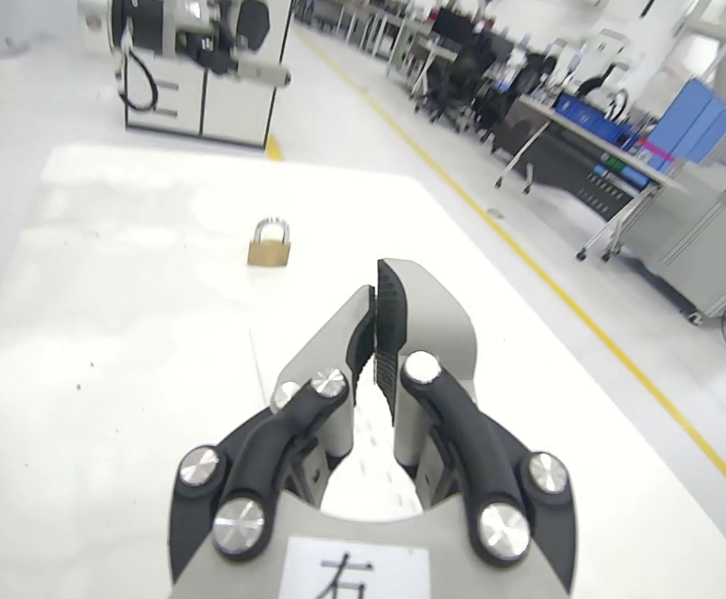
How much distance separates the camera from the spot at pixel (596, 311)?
about 1.95 m

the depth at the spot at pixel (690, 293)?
about 2.32 m

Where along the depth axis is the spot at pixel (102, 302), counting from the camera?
about 0.32 m

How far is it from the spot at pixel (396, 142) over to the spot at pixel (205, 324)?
about 2.95 m

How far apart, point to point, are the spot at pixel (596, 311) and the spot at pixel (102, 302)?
about 2.23 m

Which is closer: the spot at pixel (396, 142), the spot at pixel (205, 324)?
the spot at pixel (205, 324)

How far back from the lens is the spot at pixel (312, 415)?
about 0.08 m

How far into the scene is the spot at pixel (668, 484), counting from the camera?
about 0.36 m

